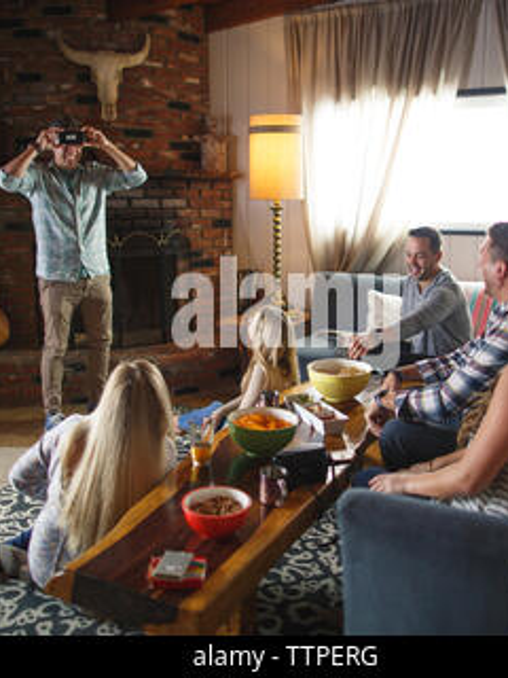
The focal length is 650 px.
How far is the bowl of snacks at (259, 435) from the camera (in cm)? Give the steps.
Opposite edges: (227, 427), (297, 427)
Actual size ≈ 19.2 cm
Apparent size = 297 − 227 = 70 px
Distance from the camera = focal length × actual size / apparent size = 650 × 19.2 / 70 = 178.3 cm
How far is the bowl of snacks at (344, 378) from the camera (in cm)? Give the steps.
Opposite edges: (307, 375), (372, 375)
Actual size ≈ 22.9 cm
Apparent size = 372 − 307 = 65 px
Distance from the camera = focal length × actual size / apparent size = 650 × 22.9 / 65 = 229.0 cm
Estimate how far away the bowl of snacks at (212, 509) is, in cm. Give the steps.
Opposite edges: (181, 507), (252, 507)
Actual size ≈ 16.2 cm
Apparent size = 252 − 181 = 71 px
Distance from the camera = focal length × actual size / apparent size = 650 × 16.2 / 71 = 148.3 cm
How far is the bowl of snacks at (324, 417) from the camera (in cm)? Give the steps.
Opposite edges: (293, 401), (343, 432)
Actual size ≈ 19.1 cm
Apparent size = √((343 − 293)² + (432 − 401)²) = 59 px
Distance from the camera = focal length × actual size / apparent size = 650 × 19.1 / 59 = 210.4 cm
